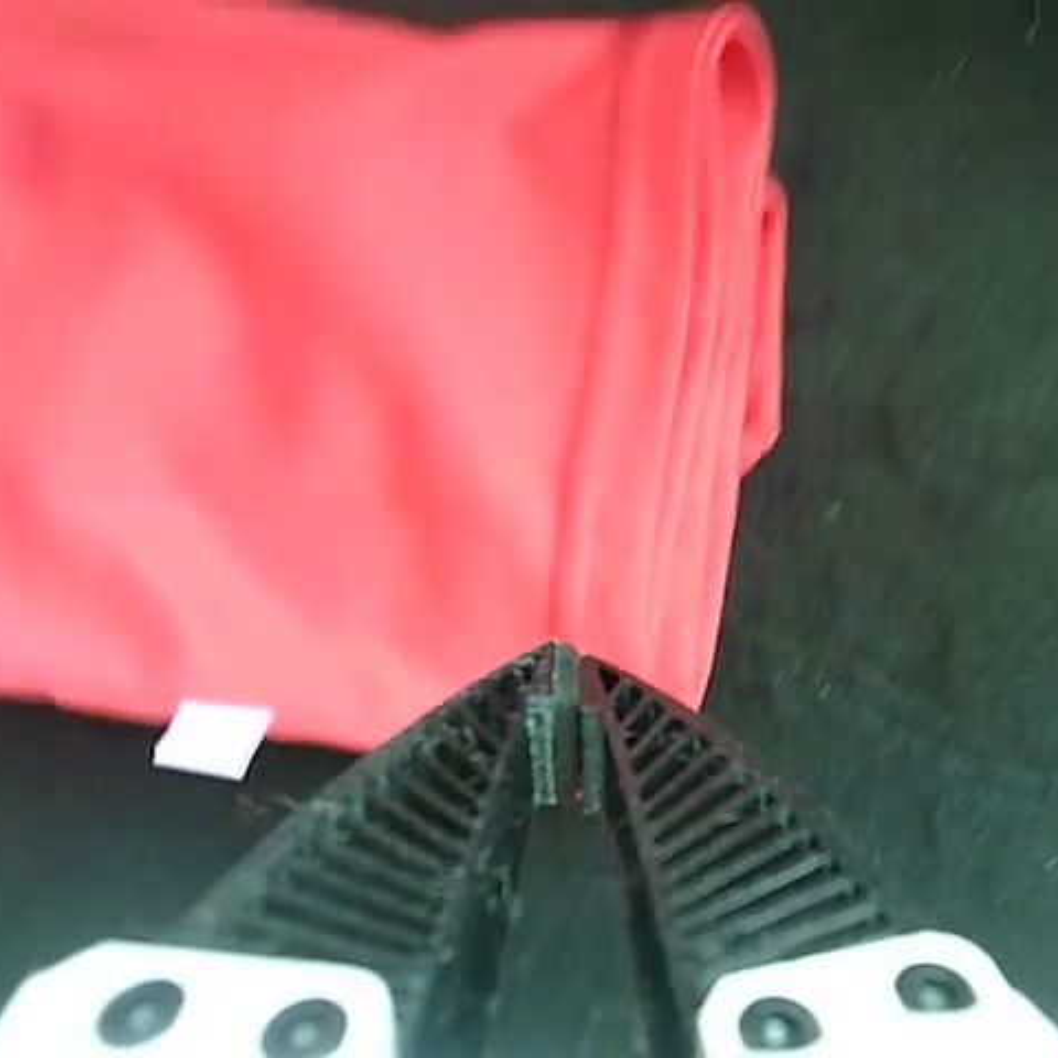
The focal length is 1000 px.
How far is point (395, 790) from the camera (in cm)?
10.0
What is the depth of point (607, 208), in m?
0.213
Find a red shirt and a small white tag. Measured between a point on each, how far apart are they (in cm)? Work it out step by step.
Red shirt: pixel (287, 355), depth ≈ 21.5 cm
Small white tag: pixel (212, 735), depth ≈ 21.3 cm
Gap across the image ≈ 8.2 cm
Depth gap = 21.5 − 21.3 = 0.2 cm
Distance = √(gap across the image² + depth gap²) = √(8.2² + 0.2²) = 8.2 cm
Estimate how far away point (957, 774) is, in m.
0.208
